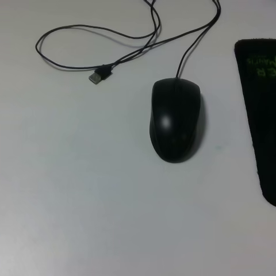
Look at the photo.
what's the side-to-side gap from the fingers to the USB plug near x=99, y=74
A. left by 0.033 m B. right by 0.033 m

A.

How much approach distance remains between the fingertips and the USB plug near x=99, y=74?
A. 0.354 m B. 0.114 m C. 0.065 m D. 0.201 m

A.

